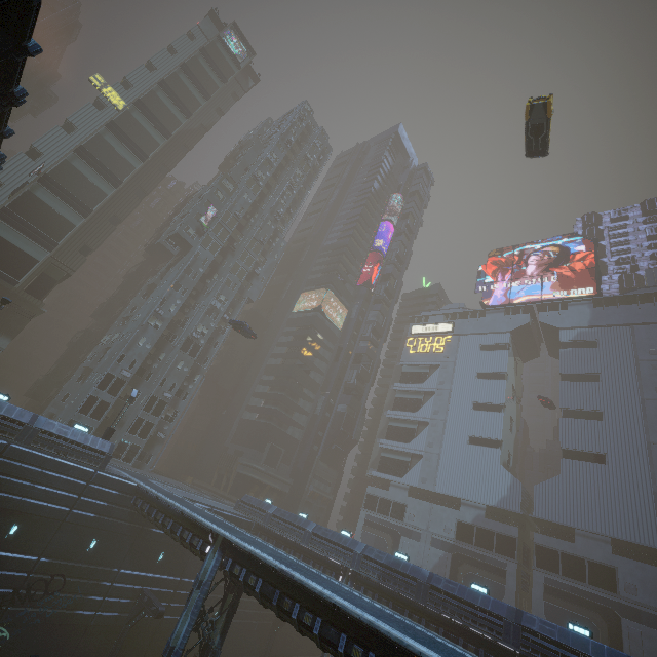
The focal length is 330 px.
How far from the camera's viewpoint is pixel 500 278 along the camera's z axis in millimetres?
69125

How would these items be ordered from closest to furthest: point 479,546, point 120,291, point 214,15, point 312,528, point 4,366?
point 312,528
point 479,546
point 120,291
point 214,15
point 4,366

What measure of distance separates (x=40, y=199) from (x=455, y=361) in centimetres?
6682

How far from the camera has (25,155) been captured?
128 feet

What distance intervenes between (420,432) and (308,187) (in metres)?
55.2

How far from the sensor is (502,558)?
4291cm

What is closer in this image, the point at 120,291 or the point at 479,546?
the point at 479,546

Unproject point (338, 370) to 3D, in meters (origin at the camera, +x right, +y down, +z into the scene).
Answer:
(2.07, 8.80, 69.56)

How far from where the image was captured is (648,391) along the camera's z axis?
4447 centimetres

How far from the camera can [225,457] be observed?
2258 inches

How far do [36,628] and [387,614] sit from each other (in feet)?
83.7

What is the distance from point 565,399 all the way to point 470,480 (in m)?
18.8

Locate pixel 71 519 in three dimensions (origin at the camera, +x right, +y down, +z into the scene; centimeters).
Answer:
(-1923, 1432, 2456)

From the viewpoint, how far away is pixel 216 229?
170 ft

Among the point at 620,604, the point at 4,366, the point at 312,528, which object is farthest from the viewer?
the point at 4,366

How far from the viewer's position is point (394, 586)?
25.8 meters

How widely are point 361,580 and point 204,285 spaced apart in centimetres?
4255

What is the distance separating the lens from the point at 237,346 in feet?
227

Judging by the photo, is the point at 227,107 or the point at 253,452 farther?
the point at 227,107

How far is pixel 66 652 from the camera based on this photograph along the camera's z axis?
24.0 metres

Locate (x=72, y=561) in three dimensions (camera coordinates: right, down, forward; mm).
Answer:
(-19309, 17529, 24766)

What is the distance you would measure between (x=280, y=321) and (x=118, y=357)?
123ft

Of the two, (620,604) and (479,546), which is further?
(479,546)
